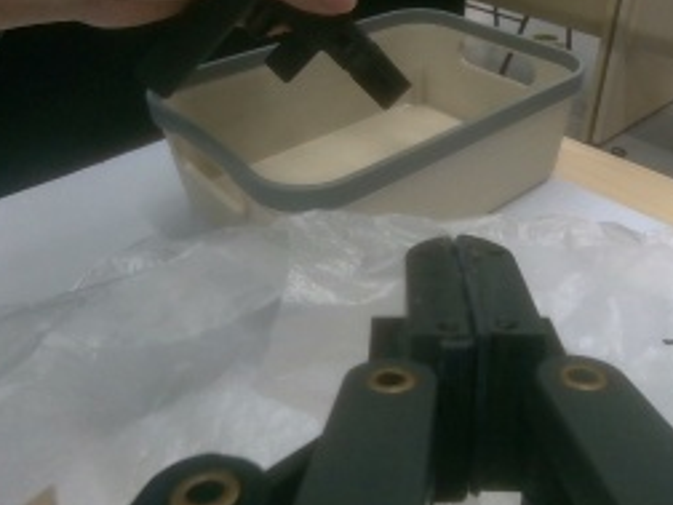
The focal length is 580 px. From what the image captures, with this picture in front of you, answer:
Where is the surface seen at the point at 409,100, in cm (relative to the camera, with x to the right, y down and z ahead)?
(7.1, -14.5, 54.8)

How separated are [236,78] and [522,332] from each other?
40.4cm

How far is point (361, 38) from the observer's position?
0.325m

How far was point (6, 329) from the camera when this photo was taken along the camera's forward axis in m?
0.350

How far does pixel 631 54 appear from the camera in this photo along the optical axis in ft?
5.295

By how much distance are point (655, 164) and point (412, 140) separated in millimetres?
1503

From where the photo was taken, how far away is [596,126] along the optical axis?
1.716 m

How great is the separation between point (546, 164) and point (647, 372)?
192mm

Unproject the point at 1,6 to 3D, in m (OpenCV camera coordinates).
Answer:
(-0.138, -0.102, 0.257)

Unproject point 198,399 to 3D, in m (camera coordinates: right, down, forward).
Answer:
(-0.069, 0.075, 0.306)

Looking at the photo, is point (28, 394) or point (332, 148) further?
point (332, 148)

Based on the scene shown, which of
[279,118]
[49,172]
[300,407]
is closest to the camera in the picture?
[300,407]

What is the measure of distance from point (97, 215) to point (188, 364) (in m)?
0.180

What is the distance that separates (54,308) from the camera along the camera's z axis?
1.171ft

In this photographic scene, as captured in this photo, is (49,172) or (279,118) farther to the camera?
(49,172)

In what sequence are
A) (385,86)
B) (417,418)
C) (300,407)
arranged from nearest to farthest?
1. (417,418)
2. (300,407)
3. (385,86)

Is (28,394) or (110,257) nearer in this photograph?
(28,394)

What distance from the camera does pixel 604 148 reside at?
5.785 ft

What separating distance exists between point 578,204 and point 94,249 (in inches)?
13.44

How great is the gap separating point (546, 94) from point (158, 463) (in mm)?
312

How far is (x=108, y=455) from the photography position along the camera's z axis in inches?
11.27

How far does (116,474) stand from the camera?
278 millimetres

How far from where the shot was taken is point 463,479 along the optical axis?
8.0cm
